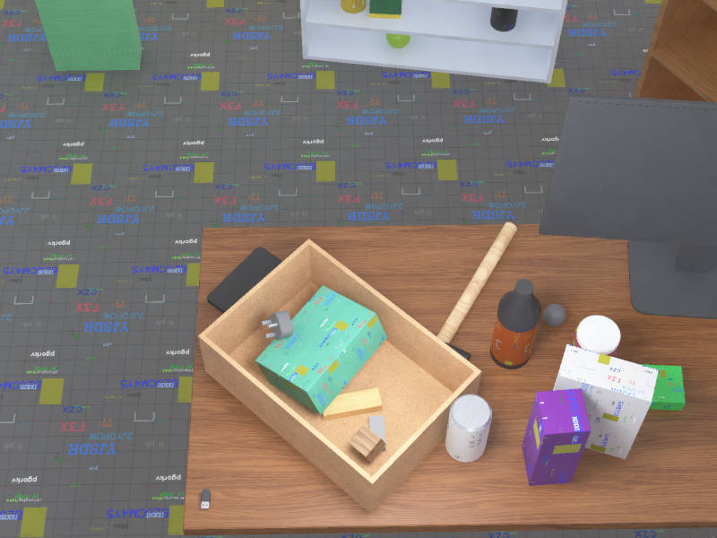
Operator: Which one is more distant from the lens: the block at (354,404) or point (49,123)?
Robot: Point (49,123)
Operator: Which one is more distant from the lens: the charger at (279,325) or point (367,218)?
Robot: Point (367,218)
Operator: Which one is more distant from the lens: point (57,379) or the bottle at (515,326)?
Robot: Point (57,379)
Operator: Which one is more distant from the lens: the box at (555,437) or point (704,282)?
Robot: Point (704,282)
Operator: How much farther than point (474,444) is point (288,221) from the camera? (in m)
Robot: Roughly 1.34 meters
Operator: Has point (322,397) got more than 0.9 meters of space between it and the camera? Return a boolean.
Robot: True
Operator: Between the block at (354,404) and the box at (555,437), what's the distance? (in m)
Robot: Roughly 0.36 meters
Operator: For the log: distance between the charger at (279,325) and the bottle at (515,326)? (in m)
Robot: Roughly 0.38 meters
